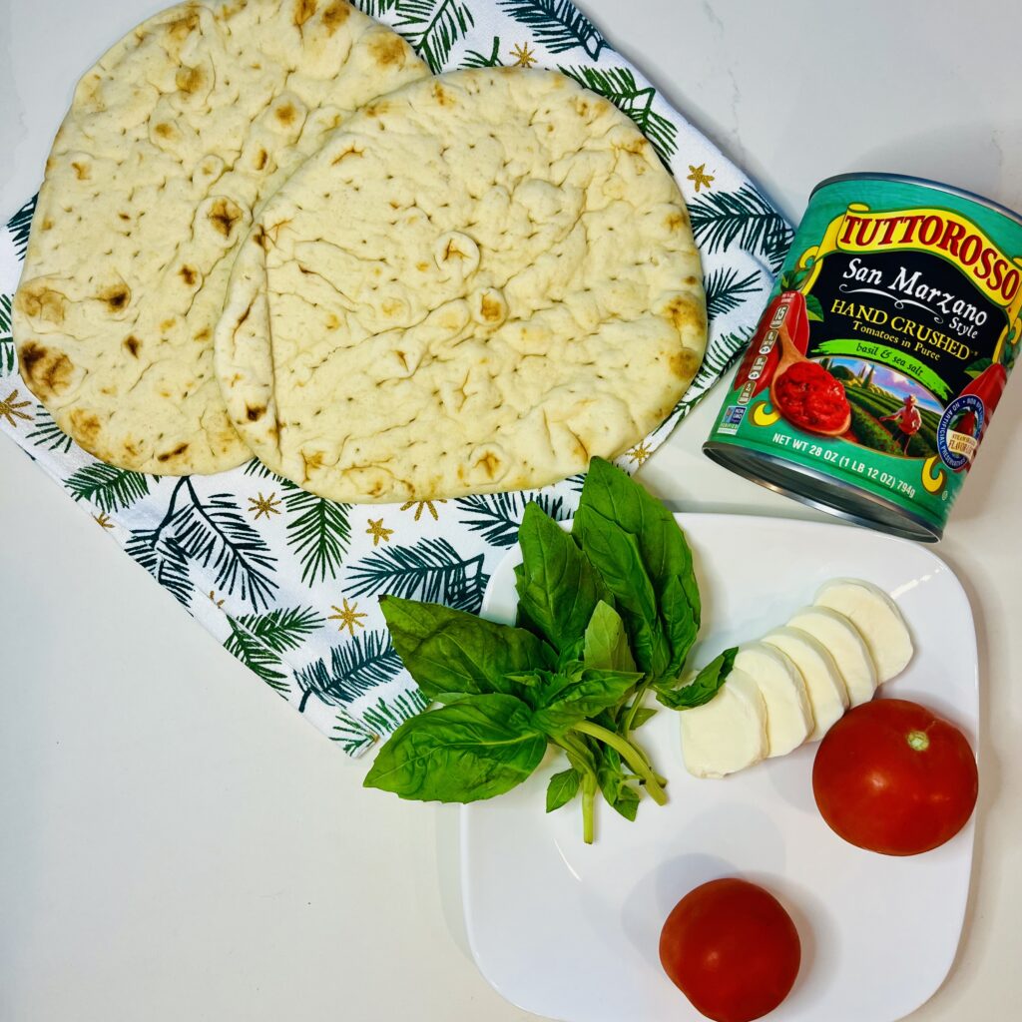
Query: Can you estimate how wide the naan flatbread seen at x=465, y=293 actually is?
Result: 18.1 centimeters
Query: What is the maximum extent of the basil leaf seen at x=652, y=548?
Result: 8.8 centimeters
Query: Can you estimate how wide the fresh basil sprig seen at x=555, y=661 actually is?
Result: 14.0 centimeters
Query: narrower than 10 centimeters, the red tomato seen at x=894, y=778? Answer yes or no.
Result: yes
